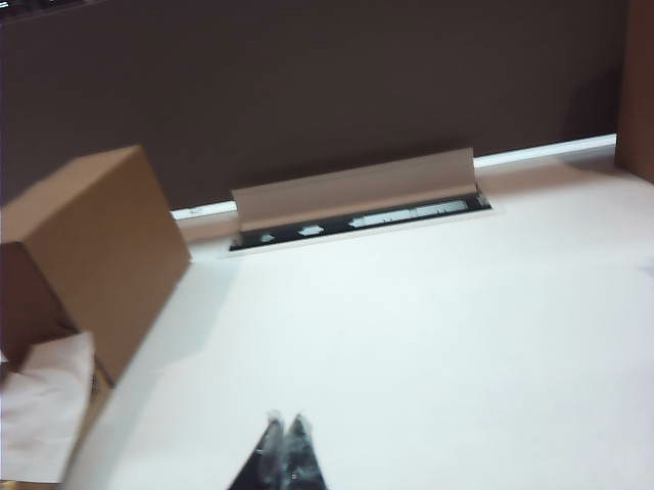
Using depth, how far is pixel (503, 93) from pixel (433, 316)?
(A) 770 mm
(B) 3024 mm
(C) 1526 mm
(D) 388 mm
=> D
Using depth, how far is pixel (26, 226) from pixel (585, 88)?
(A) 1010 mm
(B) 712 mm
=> B
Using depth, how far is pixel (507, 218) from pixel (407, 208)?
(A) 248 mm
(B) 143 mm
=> B
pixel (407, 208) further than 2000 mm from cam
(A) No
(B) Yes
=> A
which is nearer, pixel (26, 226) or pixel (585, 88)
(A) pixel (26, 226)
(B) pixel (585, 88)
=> A
